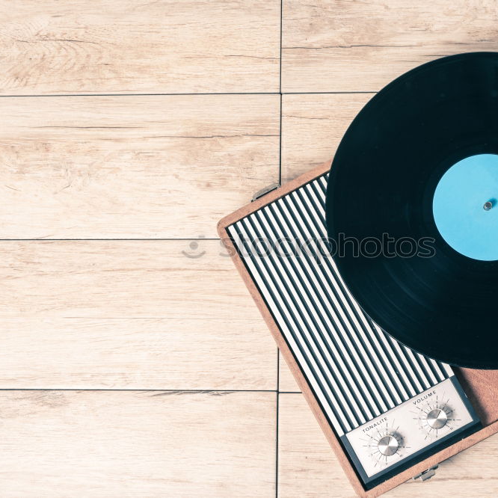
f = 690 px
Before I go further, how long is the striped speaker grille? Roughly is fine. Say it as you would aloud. Twenty-three centimetres
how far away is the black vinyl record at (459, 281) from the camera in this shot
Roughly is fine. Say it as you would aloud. Sixty-three centimetres
